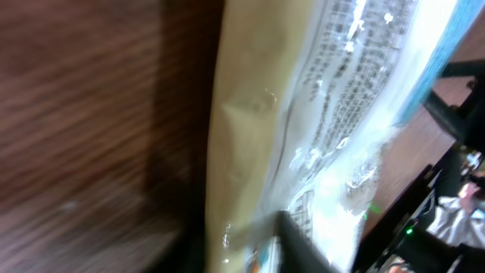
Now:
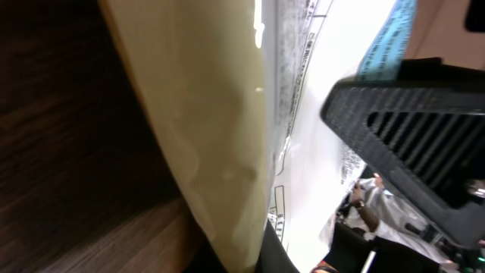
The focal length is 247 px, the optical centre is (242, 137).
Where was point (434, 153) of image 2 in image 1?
out of view
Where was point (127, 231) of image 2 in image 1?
on the gripper
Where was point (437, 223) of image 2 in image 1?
moved
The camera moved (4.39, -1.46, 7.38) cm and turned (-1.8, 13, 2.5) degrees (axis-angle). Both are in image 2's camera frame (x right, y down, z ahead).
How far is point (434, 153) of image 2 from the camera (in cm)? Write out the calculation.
Match in image 1: out of view, so can't triangulate
Depth ~ 8.4 cm
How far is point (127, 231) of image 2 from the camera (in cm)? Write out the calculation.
Match in image 1: it moves with the camera, so can't triangulate
Depth ~ 7.7 cm
